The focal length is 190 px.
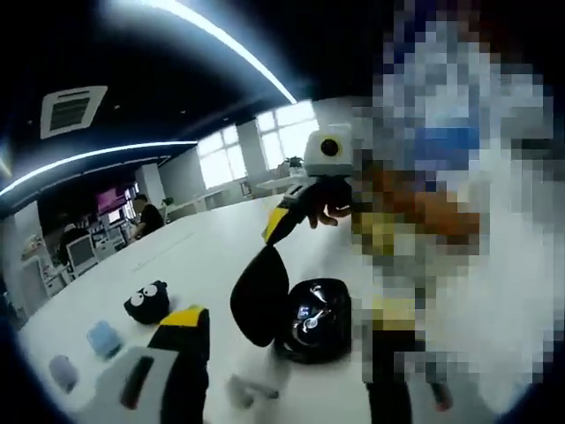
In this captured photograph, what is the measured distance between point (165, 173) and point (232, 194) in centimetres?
287.3

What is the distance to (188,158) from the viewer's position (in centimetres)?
500.7

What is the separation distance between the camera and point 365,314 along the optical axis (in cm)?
13.8

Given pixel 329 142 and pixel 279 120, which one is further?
pixel 279 120

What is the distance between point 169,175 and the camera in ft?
17.307

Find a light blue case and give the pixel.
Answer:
[103,338]

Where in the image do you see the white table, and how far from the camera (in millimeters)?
(203, 252), 397 millimeters

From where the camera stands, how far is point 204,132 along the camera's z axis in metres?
4.321

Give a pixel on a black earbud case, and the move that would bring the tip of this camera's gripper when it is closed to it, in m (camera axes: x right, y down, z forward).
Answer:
[316, 335], offset (0.023, 0.027, -0.012)

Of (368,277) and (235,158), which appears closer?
(368,277)

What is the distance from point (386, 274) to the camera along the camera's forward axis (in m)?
0.181

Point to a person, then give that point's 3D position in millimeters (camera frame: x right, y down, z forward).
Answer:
(146,214), at (-1926, -140, 2035)

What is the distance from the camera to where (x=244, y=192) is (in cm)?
473.1

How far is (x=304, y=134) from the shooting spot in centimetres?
424.1

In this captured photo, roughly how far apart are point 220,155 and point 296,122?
229.9cm

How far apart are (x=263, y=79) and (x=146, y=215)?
3009 millimetres

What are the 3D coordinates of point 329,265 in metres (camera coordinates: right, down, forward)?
(0.055, 0.053, 0.232)

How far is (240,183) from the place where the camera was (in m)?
4.827

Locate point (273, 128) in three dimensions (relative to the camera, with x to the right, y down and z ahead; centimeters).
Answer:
(-35.6, -245.6, 433.3)

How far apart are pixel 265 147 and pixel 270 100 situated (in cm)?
127.4

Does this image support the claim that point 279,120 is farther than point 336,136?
Yes
